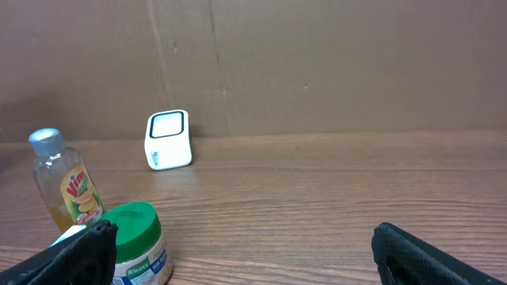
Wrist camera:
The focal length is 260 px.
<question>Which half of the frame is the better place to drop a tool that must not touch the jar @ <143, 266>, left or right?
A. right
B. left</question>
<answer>A.</answer>
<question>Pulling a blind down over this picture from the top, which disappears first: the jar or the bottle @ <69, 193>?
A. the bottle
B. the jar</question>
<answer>A.</answer>
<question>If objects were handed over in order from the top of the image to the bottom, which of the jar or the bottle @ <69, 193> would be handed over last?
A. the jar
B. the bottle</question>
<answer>A.</answer>
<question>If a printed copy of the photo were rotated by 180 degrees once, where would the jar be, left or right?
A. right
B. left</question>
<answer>A.</answer>
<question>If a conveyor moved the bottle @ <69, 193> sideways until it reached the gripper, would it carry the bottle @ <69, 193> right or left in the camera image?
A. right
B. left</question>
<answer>A.</answer>
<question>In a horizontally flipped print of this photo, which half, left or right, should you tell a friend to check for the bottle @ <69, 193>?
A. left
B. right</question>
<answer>B.</answer>
